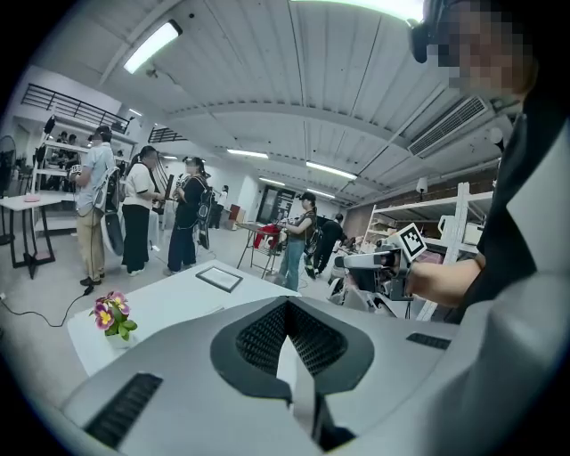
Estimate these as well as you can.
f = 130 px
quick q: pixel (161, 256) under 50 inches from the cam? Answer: no
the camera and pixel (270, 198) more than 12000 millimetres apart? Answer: no
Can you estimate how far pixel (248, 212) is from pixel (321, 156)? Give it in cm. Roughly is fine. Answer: about 338 centimetres
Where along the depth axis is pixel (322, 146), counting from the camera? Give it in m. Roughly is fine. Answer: about 2.79 metres
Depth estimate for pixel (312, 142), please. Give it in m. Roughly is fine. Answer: about 2.75 metres
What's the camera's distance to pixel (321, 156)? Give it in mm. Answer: about 3299 millimetres
